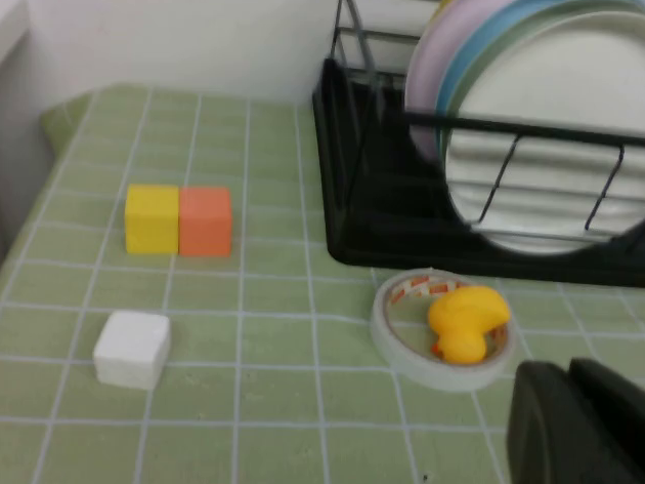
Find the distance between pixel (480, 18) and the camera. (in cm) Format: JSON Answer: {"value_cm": 47.8}
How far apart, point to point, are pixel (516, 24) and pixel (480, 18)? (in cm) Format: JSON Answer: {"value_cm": 4.4}
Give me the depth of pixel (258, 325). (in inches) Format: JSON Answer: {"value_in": 16.3}
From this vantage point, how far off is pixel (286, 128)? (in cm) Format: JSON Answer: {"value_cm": 65.0}
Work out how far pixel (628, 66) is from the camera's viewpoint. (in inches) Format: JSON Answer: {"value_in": 17.9}
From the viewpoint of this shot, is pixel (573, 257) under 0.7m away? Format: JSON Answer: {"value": true}
